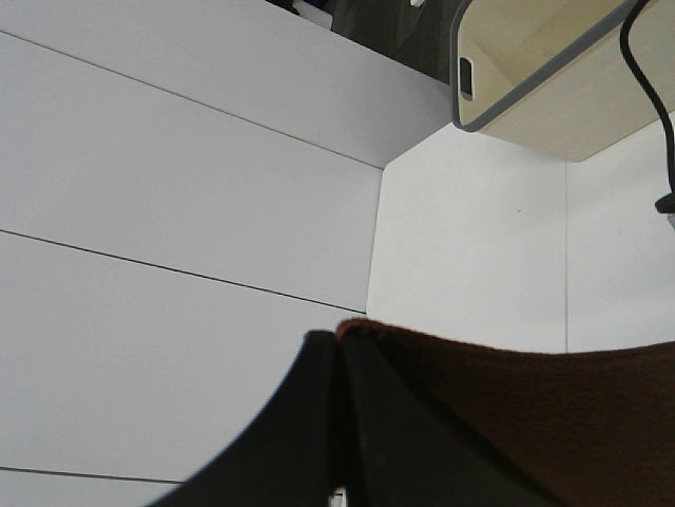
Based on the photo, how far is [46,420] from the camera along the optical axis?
870 mm

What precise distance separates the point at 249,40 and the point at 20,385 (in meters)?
0.848

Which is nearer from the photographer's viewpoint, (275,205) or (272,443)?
(272,443)

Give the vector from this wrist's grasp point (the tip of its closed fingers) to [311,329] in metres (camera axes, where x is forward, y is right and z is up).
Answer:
(1.013, -0.052, -0.183)

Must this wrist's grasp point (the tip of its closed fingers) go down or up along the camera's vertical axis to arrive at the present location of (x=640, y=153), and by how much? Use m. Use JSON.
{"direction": "up", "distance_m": 0.134}

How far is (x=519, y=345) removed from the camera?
0.808 m

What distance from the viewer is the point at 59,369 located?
2.938 feet

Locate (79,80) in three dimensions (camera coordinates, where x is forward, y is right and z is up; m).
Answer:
(1.025, -0.499, 0.292)

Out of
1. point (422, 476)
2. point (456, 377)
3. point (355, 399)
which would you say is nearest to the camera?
point (422, 476)

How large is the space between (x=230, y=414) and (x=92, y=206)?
473 mm

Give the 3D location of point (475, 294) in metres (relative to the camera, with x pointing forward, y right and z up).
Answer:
(0.926, 0.248, -0.113)

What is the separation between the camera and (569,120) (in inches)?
27.37

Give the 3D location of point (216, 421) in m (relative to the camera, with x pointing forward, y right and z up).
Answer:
(0.995, -0.226, -0.363)

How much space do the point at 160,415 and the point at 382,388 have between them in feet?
3.191

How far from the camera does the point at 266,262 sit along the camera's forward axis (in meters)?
1.121

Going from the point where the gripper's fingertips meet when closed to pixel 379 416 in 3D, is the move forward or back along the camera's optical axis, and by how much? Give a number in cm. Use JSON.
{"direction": "back", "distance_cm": 4.0}

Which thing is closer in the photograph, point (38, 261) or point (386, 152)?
point (38, 261)

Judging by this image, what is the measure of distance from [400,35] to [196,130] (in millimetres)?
2347

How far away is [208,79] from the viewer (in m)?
1.154

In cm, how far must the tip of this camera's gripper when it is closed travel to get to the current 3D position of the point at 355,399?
3.3

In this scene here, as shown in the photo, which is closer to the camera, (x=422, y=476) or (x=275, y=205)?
(x=422, y=476)

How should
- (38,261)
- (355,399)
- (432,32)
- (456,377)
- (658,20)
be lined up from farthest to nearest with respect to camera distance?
(432,32)
(38,261)
(658,20)
(456,377)
(355,399)

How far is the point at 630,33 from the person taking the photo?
0.546m

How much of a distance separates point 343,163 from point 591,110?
679mm

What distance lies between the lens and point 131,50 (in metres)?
1.088

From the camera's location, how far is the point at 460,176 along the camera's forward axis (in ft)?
3.457

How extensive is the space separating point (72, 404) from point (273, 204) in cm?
54.0
